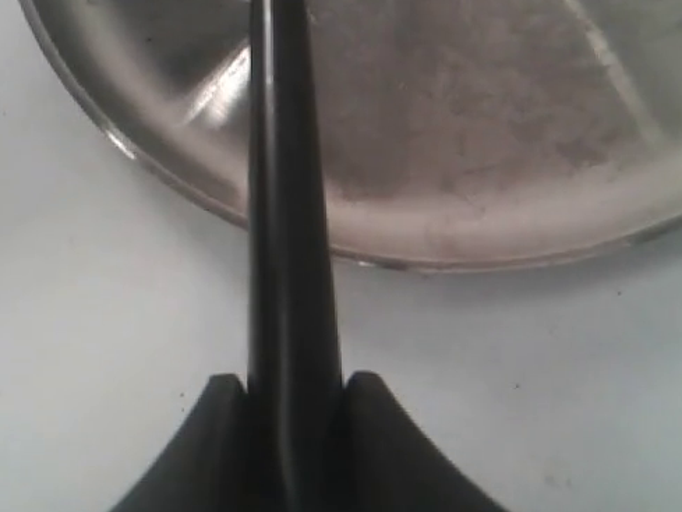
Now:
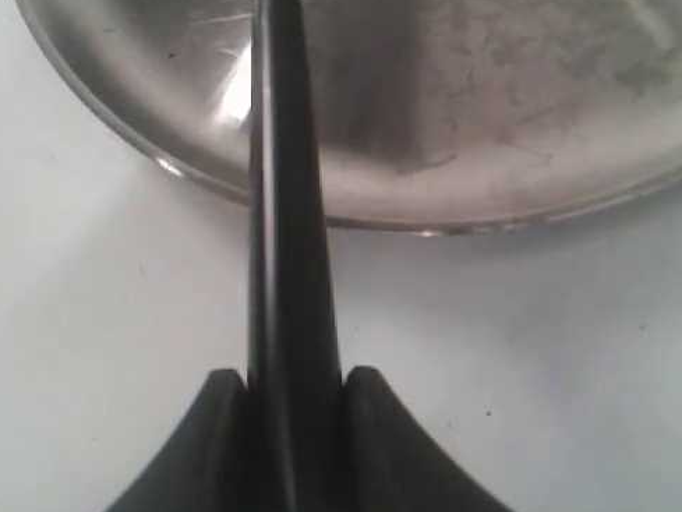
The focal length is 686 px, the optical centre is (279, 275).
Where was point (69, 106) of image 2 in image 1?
[46, 71]
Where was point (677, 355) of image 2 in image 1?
[560, 414]
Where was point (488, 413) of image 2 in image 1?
hidden
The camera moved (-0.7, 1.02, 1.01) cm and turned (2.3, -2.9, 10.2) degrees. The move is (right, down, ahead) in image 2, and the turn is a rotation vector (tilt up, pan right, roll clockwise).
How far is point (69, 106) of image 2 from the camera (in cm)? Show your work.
Match in image 1: (46, 71)
Lens distortion: small
Corrected for the turn = (46, 71) rotated by (-2.3, 2.9, -10.2) degrees = (57, 144)
Parallax in y = 144 − 106 = 38 px
Pixels from centre = 144 − 275 = -131 px
Depth = (focal length × move down − pixels from centre × move ahead) ÷ parallax = (686 × 1.02 − (-131) × 1.01) ÷ 38 = (699.72 − (-132.31)) ÷ 38 = 832.03 ÷ 38 = 21.9 cm
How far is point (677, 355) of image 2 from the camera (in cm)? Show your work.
Match in image 1: (560, 414)
Lens distortion: small
Corrected for the turn = (560, 414) rotated by (-2.3, 2.9, -10.2) degrees = (627, 389)
Parallax in x = 627 − 677 = -50 px
Pixels from centre = 627 − 279 = 348 px
Depth = (focal length × move right − pixels from centre × move ahead) ÷ parallax = (686 × (-0.7) − 348 × 1.01) ÷ (-50) = (-480.2 − 351.48) ÷ (-50) = -831.68 ÷ (-50) = 16.6 cm
